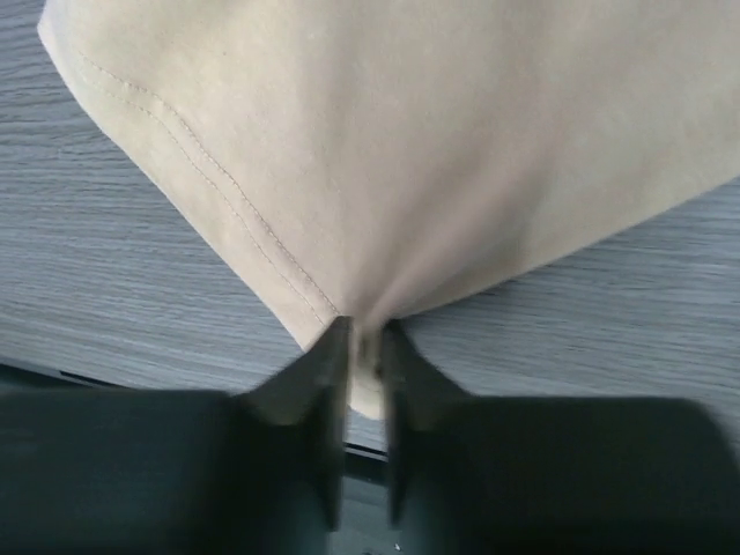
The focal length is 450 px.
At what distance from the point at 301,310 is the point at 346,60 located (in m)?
0.081

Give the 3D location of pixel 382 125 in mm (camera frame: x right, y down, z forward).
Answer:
(3, -41, 122)

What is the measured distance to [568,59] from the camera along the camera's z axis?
10.0cm

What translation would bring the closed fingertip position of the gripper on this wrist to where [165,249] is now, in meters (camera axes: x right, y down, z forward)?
(-0.077, -0.029, 0.026)

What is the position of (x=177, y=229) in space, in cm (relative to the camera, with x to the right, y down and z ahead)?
(-7.3, -1.8, 16.8)

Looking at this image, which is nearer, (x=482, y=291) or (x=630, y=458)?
(x=630, y=458)

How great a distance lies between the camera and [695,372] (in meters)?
0.122

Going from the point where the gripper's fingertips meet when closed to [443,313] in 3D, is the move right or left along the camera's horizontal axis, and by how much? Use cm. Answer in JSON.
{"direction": "right", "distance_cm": 2.5}

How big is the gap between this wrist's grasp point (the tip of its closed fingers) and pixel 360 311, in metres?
0.007

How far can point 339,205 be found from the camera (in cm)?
13.7

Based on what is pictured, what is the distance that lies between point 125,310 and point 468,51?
177 mm

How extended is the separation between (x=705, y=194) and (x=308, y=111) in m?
0.102

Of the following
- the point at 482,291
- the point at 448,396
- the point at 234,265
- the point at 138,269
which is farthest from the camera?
the point at 138,269

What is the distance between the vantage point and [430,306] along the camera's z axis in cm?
14.1

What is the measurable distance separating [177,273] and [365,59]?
112mm

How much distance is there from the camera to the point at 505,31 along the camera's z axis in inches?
4.01

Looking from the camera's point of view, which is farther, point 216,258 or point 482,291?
point 216,258

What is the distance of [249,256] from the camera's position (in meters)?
0.159

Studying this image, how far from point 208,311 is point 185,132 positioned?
0.229 feet

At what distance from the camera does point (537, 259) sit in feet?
0.404

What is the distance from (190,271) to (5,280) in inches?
4.95

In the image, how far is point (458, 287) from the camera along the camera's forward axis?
134mm

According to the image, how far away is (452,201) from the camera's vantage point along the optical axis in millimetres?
122

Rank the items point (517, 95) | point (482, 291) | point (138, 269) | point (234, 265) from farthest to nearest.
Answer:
point (138, 269)
point (234, 265)
point (482, 291)
point (517, 95)

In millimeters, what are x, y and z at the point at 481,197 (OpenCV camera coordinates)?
(29, -21, 118)

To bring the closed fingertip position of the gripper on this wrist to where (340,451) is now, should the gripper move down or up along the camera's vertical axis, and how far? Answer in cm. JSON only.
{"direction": "down", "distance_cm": 2.4}

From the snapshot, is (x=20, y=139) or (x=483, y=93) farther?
(x=20, y=139)
